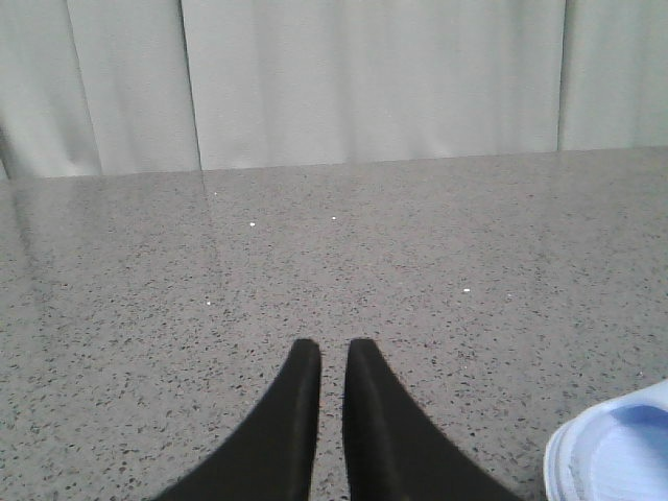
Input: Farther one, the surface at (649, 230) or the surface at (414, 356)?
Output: The surface at (649, 230).
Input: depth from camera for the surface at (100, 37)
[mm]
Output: 570mm.
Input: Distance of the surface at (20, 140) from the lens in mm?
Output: 614mm.
